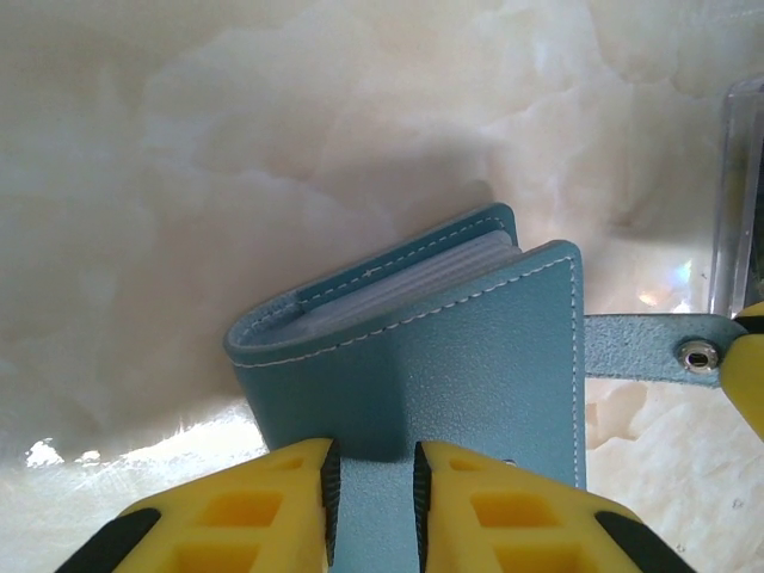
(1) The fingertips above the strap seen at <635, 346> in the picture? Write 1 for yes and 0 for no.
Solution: 0
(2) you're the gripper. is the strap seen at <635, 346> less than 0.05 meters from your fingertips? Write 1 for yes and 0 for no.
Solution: 0
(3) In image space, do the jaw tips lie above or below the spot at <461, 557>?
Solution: above
